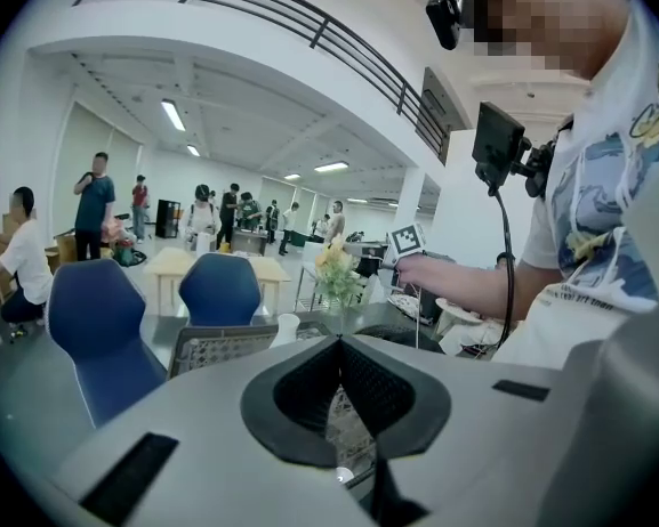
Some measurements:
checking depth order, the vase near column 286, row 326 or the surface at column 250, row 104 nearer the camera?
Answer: The closer one is the vase near column 286, row 326.
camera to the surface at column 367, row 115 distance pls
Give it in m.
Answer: 1.575 m from the camera.
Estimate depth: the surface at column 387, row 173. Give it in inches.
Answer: About 134.9 in.
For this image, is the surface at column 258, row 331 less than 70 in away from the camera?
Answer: yes
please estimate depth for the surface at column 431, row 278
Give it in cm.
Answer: Close to 35.1 cm.
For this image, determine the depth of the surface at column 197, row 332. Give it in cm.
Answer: Approximately 54.5 cm.
